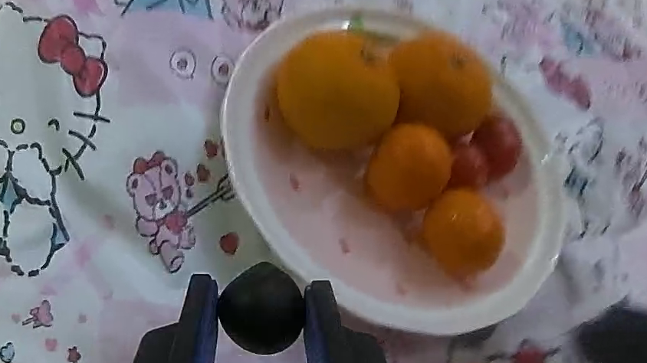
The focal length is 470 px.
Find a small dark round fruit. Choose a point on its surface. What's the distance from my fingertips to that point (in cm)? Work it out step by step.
Where the fingertips would meet: pixel (257, 297), depth ≈ 13.1 cm
Small dark round fruit: pixel (260, 322), depth ≈ 11.1 cm
Ahead = object depth − fingertip depth = 11.1 − 13.1 = -2.0 cm
Right of the fingertips ≈ 0.1 cm
Down from the fingertips ≈ 0.1 cm
Straight-line distance = √(ahead² + right² + down²) = √((-2.0)² + 0.1² + 0.1²) = 2.0 cm
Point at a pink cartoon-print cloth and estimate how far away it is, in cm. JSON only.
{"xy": [41, 66], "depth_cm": 21.1}
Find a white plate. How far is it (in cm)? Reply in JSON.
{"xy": [241, 142], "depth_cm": 21.2}
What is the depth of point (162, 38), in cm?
24.0
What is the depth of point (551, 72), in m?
0.287
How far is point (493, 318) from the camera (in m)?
0.186
